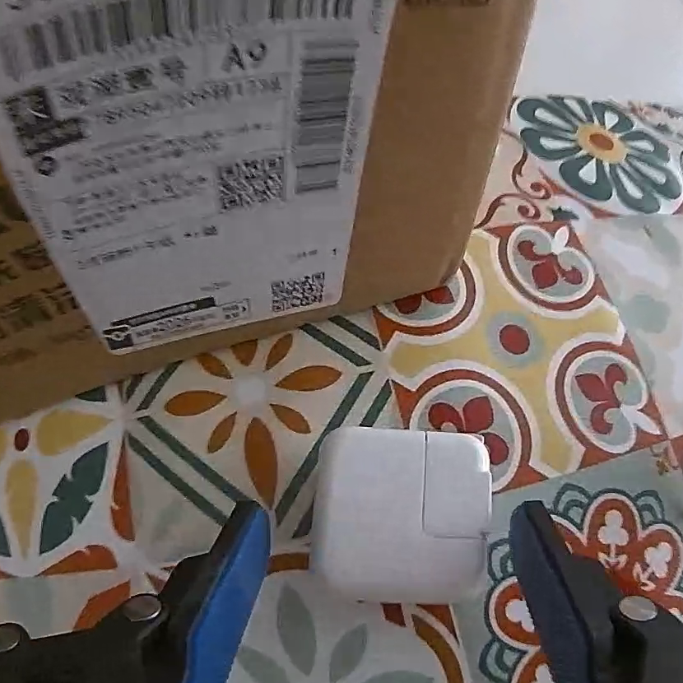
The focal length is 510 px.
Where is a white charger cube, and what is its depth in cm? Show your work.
Location: (402, 515)
Opposite edges: (312, 510), (491, 523)
Size in pixels = sqrt((491 - 312)^2 + (523 - 510)^2) = 179 px
True size ≈ 4.4 cm
Distance from the camera = focal length * true size / size in pixels = 510 * 4.4 / 179 = 12.5 cm
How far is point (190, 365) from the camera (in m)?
0.163
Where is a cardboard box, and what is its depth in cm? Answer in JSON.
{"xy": [146, 112], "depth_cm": 7.4}
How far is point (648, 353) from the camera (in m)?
0.175
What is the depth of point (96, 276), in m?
0.106
